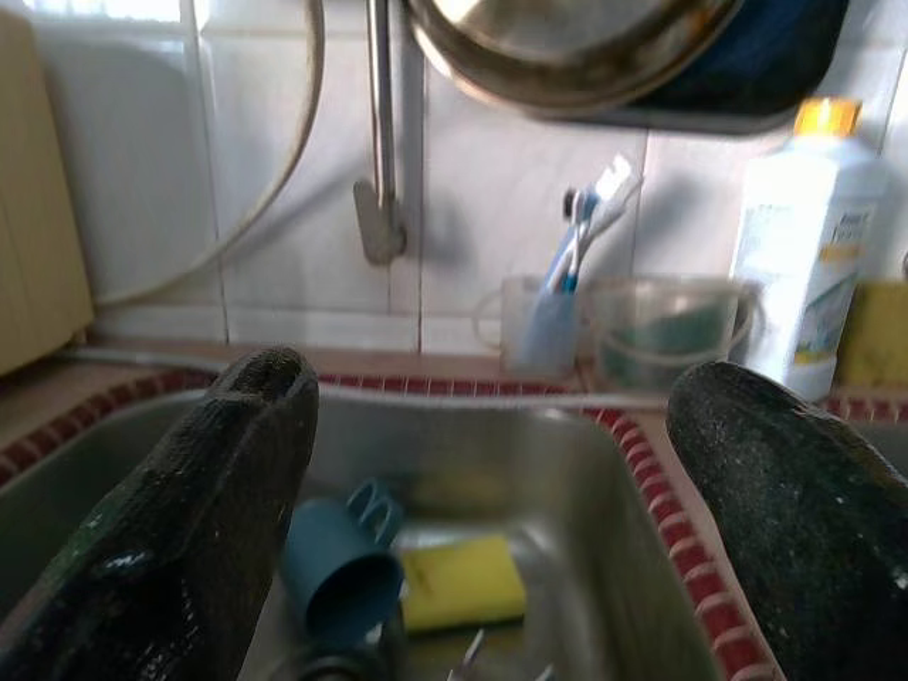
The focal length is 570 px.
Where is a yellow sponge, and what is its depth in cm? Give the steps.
Location: (464, 582)
Endpoints: (405, 593), (519, 574)
Apparent size = √((519 − 405)² + (593 − 574)²) = 116 px
Physical size ≈ 9.0 cm
Distance from the camera = focal length × physical size / apparent size = 570 × 9.0 / 116 = 44.2 cm
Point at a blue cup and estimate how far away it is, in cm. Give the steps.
Location: (335, 566)
Endpoints: (340, 503), (344, 646)
Apparent size = √((344 − 340)² + (646 − 503)²) = 143 px
Physical size ≈ 10.4 cm
Distance from the camera = focal length × physical size / apparent size = 570 × 10.4 / 143 = 41.5 cm
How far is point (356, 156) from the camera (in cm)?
49.8
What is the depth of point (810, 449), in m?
0.070
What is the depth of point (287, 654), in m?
0.415
